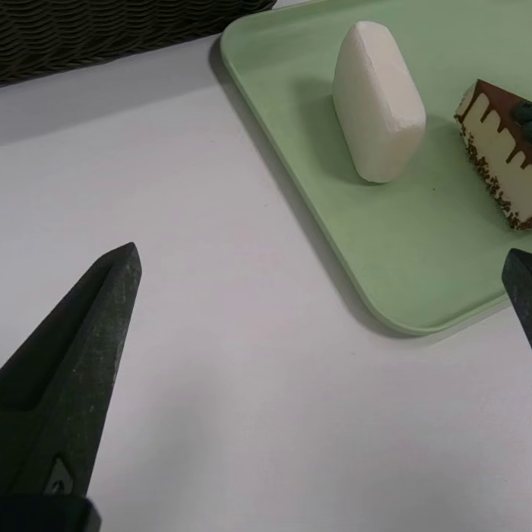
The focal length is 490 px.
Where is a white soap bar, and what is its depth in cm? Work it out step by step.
Position in the image: (378, 105)
Edge pixels: (350, 29), (402, 172)
Size in the image = sqrt((402 - 350)^2 + (172 - 29)^2) = 152 px
Real size: about 9.2 cm
Distance = focal length * real size / size in the image = 490 * 9.2 / 152 = 29.7 cm
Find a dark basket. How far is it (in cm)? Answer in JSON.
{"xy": [0, 40], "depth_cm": 28.7}
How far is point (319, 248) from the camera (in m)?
0.298
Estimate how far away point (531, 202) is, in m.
0.292
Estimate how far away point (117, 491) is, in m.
0.229
